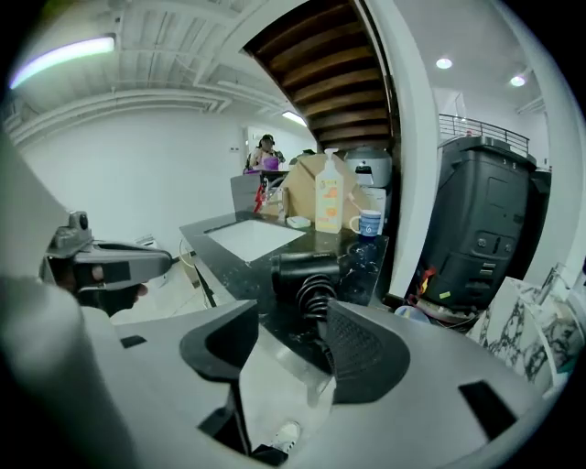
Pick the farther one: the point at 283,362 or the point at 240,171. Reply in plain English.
Checking the point at 283,362 against the point at 240,171, the farther from the camera turns out to be the point at 240,171.
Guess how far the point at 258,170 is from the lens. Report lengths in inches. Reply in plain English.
From the viewpoint of this photo, the point at 258,170 is 40.0 in away.
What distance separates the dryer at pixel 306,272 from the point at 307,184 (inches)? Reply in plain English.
The dryer at pixel 306,272 and the point at 307,184 sit about 18.5 in from each other.
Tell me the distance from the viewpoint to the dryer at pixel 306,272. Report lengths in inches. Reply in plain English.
In camera coordinates, the dryer at pixel 306,272 has a depth of 8.7 in.
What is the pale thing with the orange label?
A pump bottle
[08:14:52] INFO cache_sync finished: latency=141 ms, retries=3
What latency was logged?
The logged latency was 141 ms.
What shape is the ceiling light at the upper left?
A long, thin bar
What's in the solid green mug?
The mug isn't solid green; it's blue and white, and its contents can't be seen.
